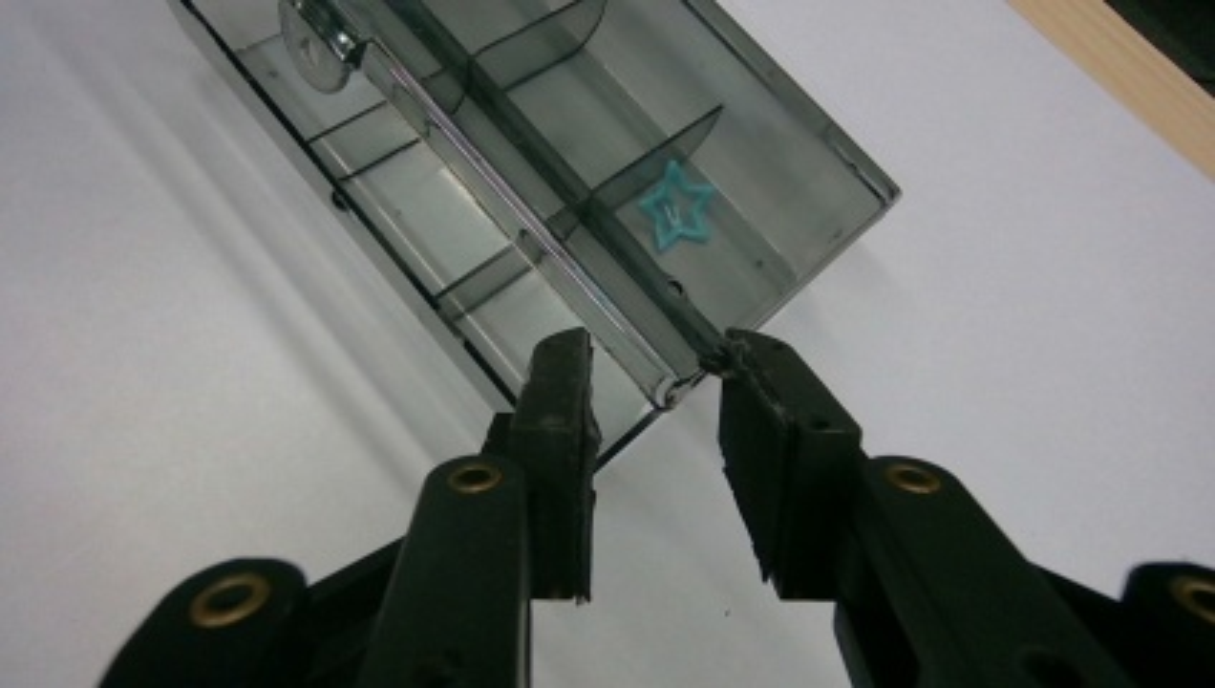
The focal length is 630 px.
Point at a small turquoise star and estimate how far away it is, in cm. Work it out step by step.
Location: (677, 219)
Endpoints: (650, 193), (708, 234)
Size in the image = sqrt((708 - 650)^2 + (234 - 193)^2) = 71 px
Physical size ≈ 2.5 cm
Distance = focal length * physical size / size in the image = 630 * 2.5 / 71 = 22.2 cm
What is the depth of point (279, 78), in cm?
20.6
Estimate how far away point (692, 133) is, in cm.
20.6
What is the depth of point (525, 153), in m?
0.205
